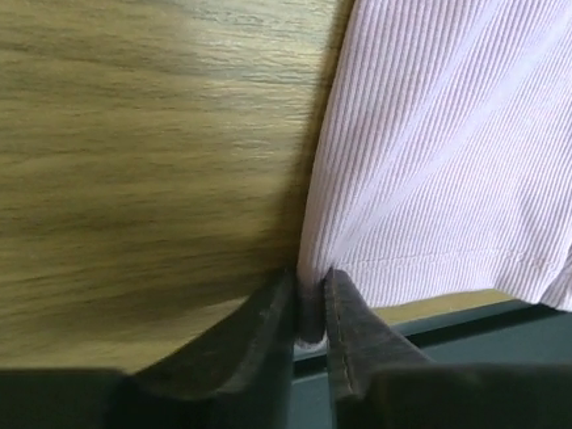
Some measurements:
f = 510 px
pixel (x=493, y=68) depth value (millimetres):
129
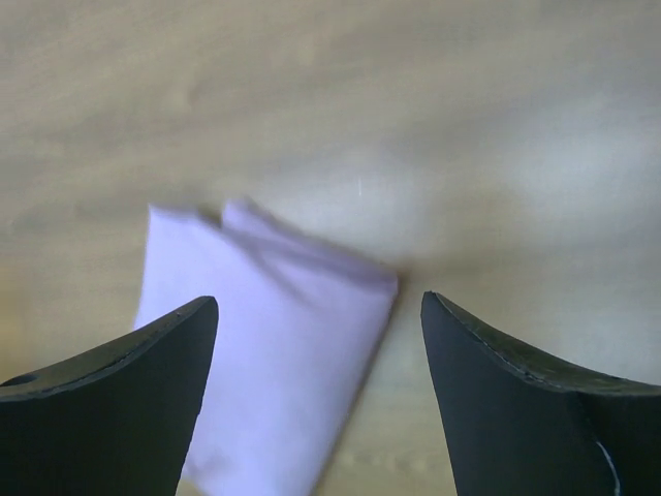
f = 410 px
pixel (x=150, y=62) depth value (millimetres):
314
